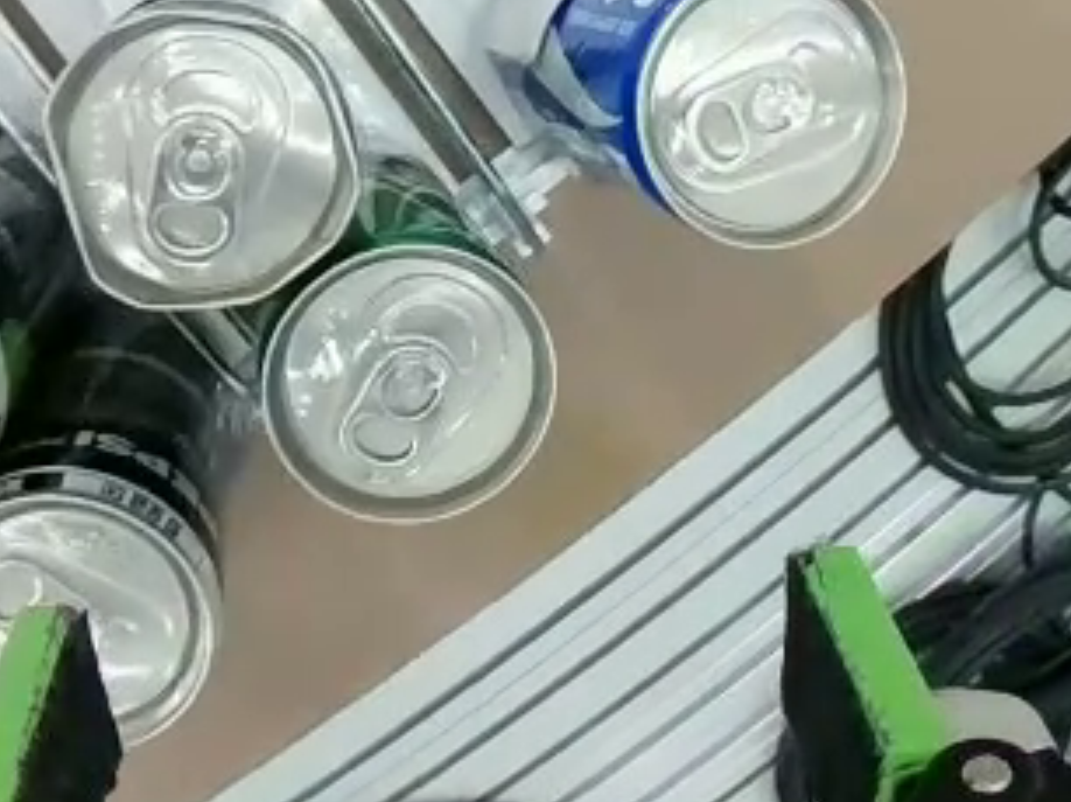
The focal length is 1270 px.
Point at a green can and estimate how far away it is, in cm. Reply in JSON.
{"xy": [411, 351], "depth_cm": 21.3}
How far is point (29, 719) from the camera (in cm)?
12.0
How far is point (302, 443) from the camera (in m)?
0.215
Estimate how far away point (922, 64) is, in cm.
37.2
